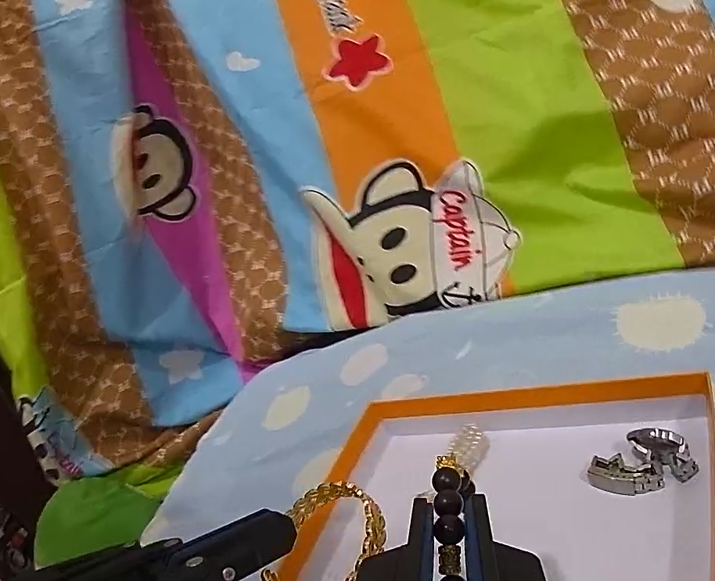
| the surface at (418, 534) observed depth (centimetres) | 9.4 |
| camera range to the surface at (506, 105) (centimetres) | 41.8 |
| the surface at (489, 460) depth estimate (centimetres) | 24.9 |
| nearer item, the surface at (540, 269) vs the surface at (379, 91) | surface at (540, 269) |
